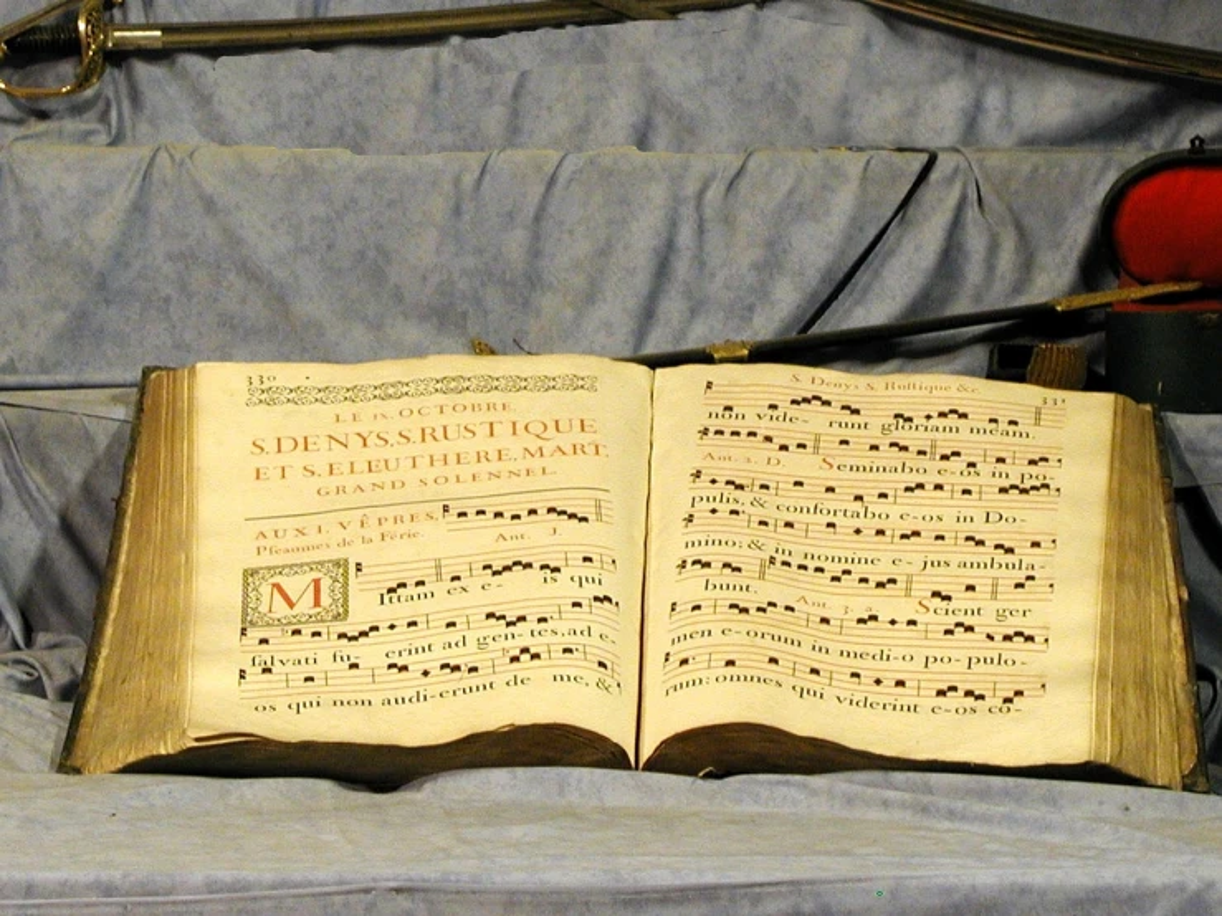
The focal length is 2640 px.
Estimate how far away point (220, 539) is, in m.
1.692
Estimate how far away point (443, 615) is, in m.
1.663
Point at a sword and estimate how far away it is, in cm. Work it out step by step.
Pixel: (910, 329)
Endpoints: (627, 359), (1202, 285)
Apparent size = √((1202 − 627)² + (359 − 285)²) = 580 px
Physical size ≈ 42.4 cm
Distance = focal length × physical size / apparent size = 2640 × 42.4 / 580 = 193.0 cm
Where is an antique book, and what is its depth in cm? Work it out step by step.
Pixel: (632, 579)
Endpoints: (111, 571), (1178, 579)
Apparent size = √((1178 − 111)² + (579 − 571)²) = 1067 px
Physical size ≈ 68.1 cm
Distance = focal length × physical size / apparent size = 2640 × 68.1 / 1067 = 168.5 cm
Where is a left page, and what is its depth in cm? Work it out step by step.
Pixel: (417, 549)
Endpoints: (195, 582), (642, 516)
Apparent size = √((642 − 195)² + (582 − 516)²) = 452 px
Physical size ≈ 28.8 cm
Distance = focal length × physical size / apparent size = 2640 × 28.8 / 452 = 168.2 cm
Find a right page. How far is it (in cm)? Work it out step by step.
Pixel: (875, 562)
Endpoints: (650, 529), (1097, 592)
Apparent size = √((1097 − 650)² + (592 − 529)²) = 451 px
Physical size ≈ 29.0 cm
Distance = focal length × physical size / apparent size = 2640 × 29.0 / 451 = 169.8 cm
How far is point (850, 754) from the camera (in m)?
1.630
